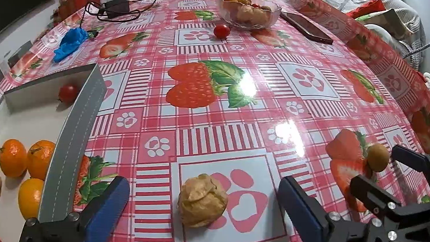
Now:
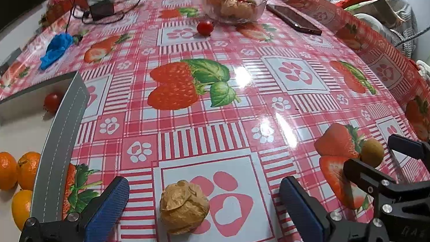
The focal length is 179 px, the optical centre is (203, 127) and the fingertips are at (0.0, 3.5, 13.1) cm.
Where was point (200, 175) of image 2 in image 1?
[217, 171]
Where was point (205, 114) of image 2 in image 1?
[223, 113]
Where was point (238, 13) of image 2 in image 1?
[253, 18]
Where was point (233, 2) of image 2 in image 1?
[249, 7]
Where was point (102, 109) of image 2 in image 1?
[119, 103]
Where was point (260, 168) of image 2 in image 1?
[275, 168]
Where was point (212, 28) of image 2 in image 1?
[228, 32]
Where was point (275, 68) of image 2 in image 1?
[289, 73]
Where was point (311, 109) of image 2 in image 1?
[323, 114]
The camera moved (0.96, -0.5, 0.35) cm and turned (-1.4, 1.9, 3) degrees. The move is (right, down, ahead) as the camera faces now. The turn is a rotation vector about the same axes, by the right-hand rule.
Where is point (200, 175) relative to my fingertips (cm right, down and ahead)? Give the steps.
Same point in image 1: (217, 171)
Lens distortion: too large to triangulate
Depth ≈ 11.8 cm
Right of the camera = (x - centre x) * depth / focal length = (200 - 203) * 11.8 / 179 = -0.2 cm
Down from the camera = (y - centre y) * depth / focal length = (175 - 127) * 11.8 / 179 = 3.2 cm
Offset = (right, down, depth) - fingertips = (-0.2, 3.2, 11.8) - (0.0, 3.5, 13.1) = (-0.2, -0.3, -1.3) cm
Between the fingers? yes
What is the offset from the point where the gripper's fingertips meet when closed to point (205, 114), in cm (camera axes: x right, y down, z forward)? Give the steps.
Same point in image 1: (223, 113)
Lens distortion: small
Corrected for the turn = (223, 113) rotated by (1.4, -1.9, -3) degrees = (216, 108)
Parallax in x = 216 - 205 = 11 px
Pixels from centre = 216 - 203 = 13 px
Depth = (focal length * move right - pixels from centre * move ahead) / parallax = (179 * 0.96 - 13 * 0.35) / 11 = (171.84 - 4.55) / 11 = 167.29 / 11 = 15.2 cm
Right of the camera = (x - centre x) * depth / focal length = (205 - 203) * 15.2 / 179 = 0.2 cm
Down from the camera = (y - centre y) * depth / focal length = (114 - 127) * 15.2 / 179 = -1.1 cm
Offset = (right, down, depth) - fingertips = (0.2, -1.1, 15.2) - (0.0, 3.5, 13.1) = (0.2, -4.6, 2.1) cm
Between the fingers? no
